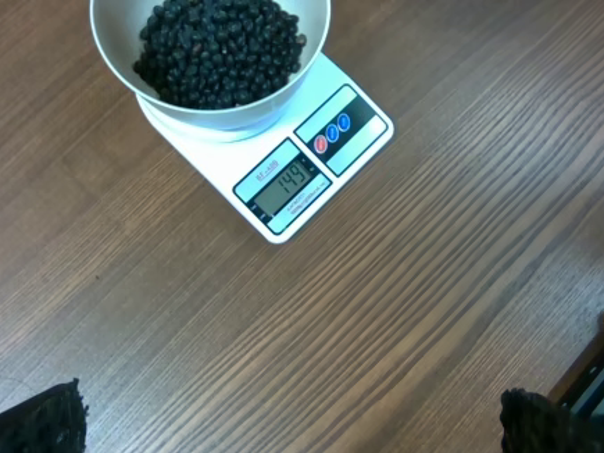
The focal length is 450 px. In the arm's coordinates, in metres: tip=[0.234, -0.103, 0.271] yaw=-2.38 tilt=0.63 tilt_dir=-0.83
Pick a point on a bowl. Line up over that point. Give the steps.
Bowl: pixel (122, 25)
Going straight down, the gripper lands at: (295, 351)
Error right in the image: about -0.137 m
Error up in the image: about 0.246 m
Image right, in the arm's axes = (cos(yaw), sin(yaw)) = (cos(-2.38), sin(-2.38)) = (-0.724, -0.690)
Image up, in the arm's axes = (-sin(yaw), cos(yaw)) = (0.690, -0.724)
Move = error right * image right + error up * image up = -0.137 * (-0.724, -0.690) + 0.246 * (0.690, -0.724) = (0.269, -0.084) m
New position = tip + move = (0.234, -0.103) + (0.269, -0.084) = (0.503, -0.187) m
Length of the move = sqrt(0.269^2 + (-0.084)^2) = 0.282 m
Lined up already (within 0.02 m)? 0.282 >= 0.02, so no
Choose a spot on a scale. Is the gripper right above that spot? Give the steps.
Scale: pixel (279, 164)
Going straight down, the gripper lands at: (295, 351)
Error right in the image: about -0.016 m
Error up in the image: about 0.155 m
Image right, in the arm's axes = (cos(yaw), sin(yaw)) = (cos(-2.38), sin(-2.38)) = (-0.724, -0.690)
Image up, in the arm's axes = (-sin(yaw), cos(yaw)) = (0.690, -0.724)
Move = error right * image right + error up * image up = -0.016 * (-0.724, -0.690) + 0.155 * (0.690, -0.724) = (0.119, -0.101) m
New position = tip + move = (0.234, -0.103) + (0.119, -0.101) = (0.353, -0.204) m
Length of the move = sqrt(0.119^2 + (-0.101)^2) = 0.156 m
Lined up (within 0.02 m)? 0.156 >= 0.02, so no
